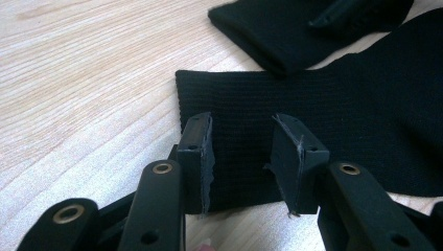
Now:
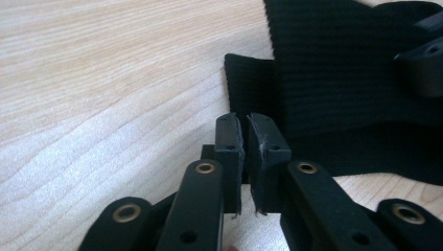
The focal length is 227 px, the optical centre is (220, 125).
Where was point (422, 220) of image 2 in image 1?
on the gripper
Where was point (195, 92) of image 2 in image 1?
[147, 121]
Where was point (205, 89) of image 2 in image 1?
[157, 116]
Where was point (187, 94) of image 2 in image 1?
[137, 125]
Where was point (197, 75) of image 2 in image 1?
[149, 102]
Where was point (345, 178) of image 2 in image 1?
hidden
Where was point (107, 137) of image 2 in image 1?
[48, 187]
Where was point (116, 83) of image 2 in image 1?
[58, 123]
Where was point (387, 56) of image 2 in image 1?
moved
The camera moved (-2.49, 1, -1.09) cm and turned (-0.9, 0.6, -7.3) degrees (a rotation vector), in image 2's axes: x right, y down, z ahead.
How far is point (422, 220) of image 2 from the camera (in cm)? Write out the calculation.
In image 1: it moves with the camera, so can't triangulate
Depth ≈ 5.4 cm
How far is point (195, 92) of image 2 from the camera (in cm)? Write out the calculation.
In image 1: (147, 121)
Lens distortion: small
Corrected for the turn = (147, 121) rotated by (0.9, -0.6, 7.3) degrees = (146, 108)
Parallax in x = 146 - 195 = -49 px
Pixels from centre = 146 - 220 = -74 px
Depth = (focal length * move right - pixels from centre * move ahead) / parallax = (227 * (-2.49) - (-74) * (-1.09)) / (-49) = (-565.23 - 80.66) / (-49) = -645.89 / (-49) = 13.2 cm
